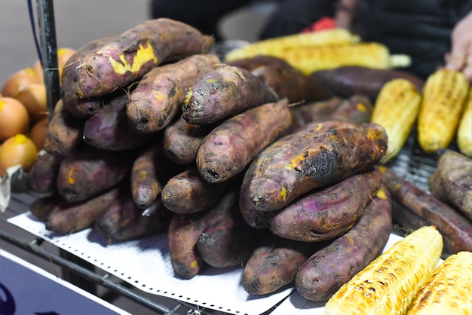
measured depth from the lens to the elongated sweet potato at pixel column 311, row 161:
725 mm
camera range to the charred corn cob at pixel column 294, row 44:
1245 mm
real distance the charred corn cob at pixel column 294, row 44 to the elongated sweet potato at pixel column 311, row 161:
553 mm
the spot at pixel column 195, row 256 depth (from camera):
761 mm
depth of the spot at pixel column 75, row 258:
807 mm
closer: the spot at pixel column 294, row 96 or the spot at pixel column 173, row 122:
the spot at pixel column 173, row 122
